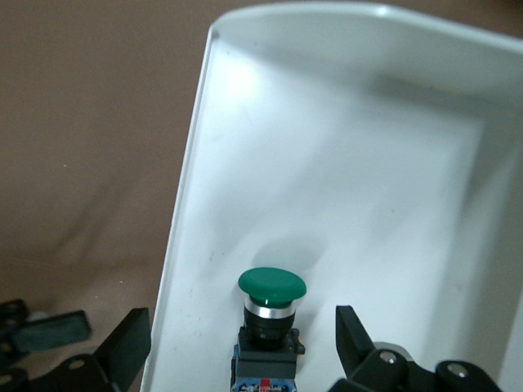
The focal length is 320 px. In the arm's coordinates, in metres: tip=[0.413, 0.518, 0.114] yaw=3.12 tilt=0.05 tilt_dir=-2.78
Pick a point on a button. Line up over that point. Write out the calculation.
Button: at (272, 286)
Going straight down, the gripper lands at: (242, 303)
Gap right in the picture ≈ 0.016 m
Gap up in the picture ≈ 0.010 m
Picture right, in the arm's axes = (cos(yaw), sin(yaw)) = (cos(3.12), sin(3.12)) = (-1.000, 0.022)
Picture up, in the arm's axes = (-sin(yaw), cos(yaw)) = (-0.022, -1.000)
Move = gap right × picture right + gap up × picture up = 0.016 × (-1.000, 0.022) + 0.010 × (-0.022, -1.000) = (-0.016, -0.010) m
Goal = tip + move = (0.413, 0.518) + (-0.016, -0.010) = (0.397, 0.508) m
Length of the move = √((-0.016)² + (-0.010)²) = 0.019 m
Lined up to begin with (within 0.02 m)? 0.019 < 0.02, so yes
